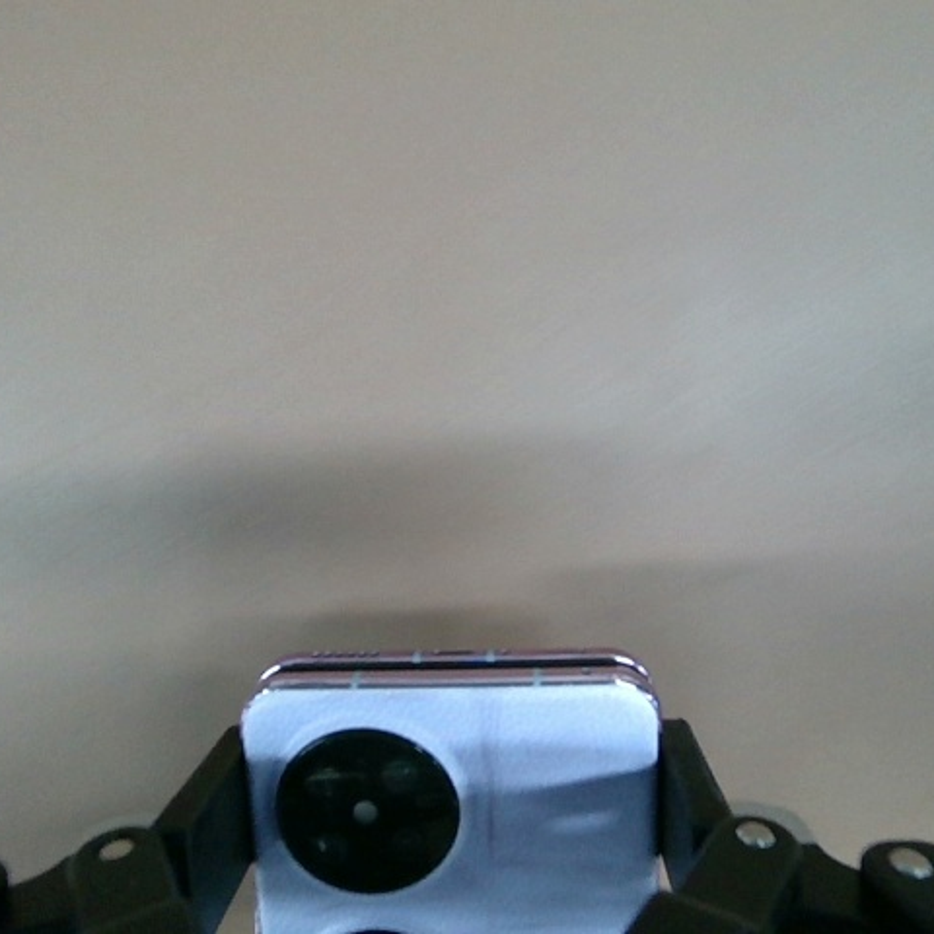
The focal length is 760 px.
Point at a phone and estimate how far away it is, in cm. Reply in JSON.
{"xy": [440, 792], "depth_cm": 13.4}
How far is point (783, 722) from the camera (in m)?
0.220
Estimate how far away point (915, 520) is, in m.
0.217
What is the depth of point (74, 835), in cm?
22.5
